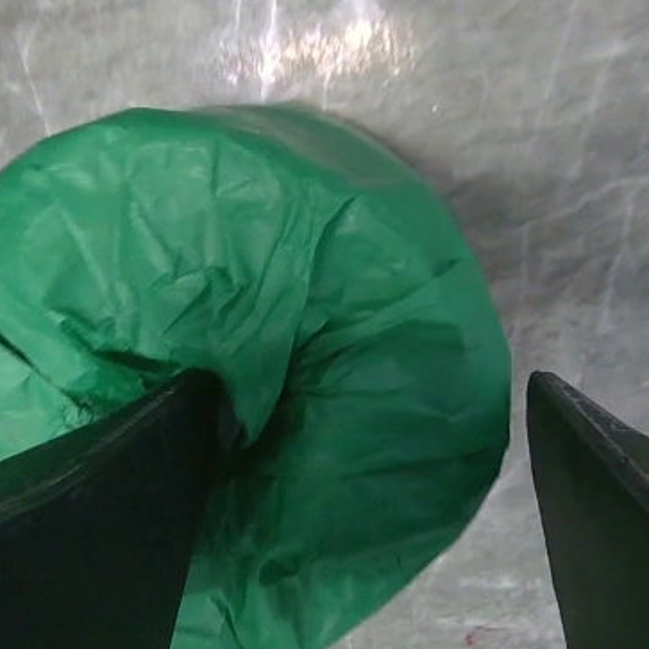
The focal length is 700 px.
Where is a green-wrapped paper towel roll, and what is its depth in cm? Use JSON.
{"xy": [256, 245], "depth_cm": 11.8}
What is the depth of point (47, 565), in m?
0.077
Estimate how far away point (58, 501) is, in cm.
7.9
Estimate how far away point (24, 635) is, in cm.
7.2
